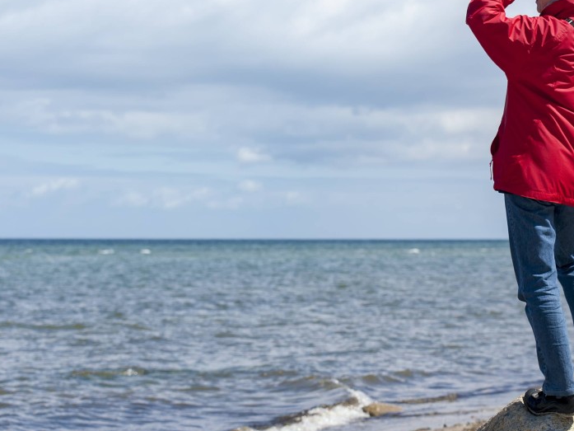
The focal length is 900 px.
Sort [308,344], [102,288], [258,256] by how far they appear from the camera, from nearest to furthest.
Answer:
[308,344]
[102,288]
[258,256]

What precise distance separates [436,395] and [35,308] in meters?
13.9

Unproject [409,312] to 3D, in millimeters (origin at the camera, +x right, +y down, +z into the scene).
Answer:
(3237, 2569, 23628)

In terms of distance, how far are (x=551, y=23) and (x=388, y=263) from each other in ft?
177

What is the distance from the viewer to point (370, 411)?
12.3m

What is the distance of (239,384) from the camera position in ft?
46.2

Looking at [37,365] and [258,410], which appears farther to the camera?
[37,365]

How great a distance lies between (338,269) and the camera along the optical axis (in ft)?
157

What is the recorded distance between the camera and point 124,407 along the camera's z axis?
12.5 meters

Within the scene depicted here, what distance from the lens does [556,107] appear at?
433 centimetres

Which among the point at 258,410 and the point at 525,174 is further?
the point at 258,410

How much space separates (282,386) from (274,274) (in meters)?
28.5

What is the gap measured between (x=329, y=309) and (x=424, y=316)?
2873 mm

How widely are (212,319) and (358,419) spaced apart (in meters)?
10.5

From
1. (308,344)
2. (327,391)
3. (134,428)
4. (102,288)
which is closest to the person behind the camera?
(134,428)

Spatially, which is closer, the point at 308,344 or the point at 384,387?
the point at 384,387

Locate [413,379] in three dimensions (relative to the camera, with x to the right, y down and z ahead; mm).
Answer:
(2067, 2696, 14669)

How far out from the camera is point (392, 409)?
492 inches

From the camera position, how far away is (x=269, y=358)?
16186 mm

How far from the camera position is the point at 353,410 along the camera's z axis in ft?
40.5

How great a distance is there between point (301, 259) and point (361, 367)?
168 feet

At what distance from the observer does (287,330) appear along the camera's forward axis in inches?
779

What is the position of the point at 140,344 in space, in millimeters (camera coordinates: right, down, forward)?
(-2841, 2512, 17929)
